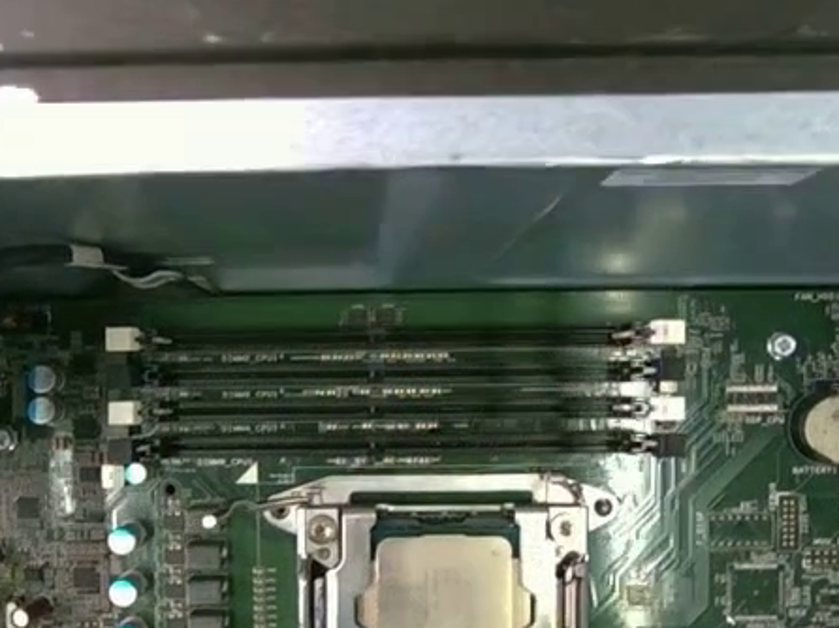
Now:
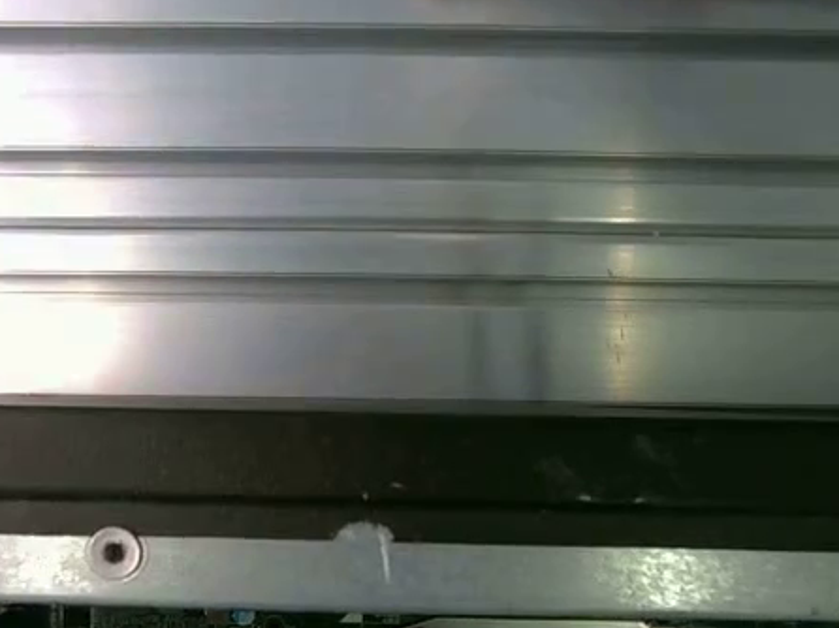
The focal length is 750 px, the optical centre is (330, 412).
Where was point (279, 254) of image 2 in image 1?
hidden
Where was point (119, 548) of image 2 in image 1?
out of view
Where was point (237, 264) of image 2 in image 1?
hidden
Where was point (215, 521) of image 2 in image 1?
out of view
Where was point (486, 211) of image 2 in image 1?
hidden
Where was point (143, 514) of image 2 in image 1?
out of view
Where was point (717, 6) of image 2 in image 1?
out of view
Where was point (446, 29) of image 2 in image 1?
out of view
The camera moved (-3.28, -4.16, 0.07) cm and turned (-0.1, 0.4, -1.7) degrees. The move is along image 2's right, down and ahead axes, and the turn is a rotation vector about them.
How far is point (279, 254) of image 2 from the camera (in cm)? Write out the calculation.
Same point in image 1: hidden, so can't triangulate
Depth: about 24.4 cm
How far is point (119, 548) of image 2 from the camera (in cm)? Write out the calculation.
Same point in image 1: out of view, so can't triangulate
Depth: about 6.9 cm
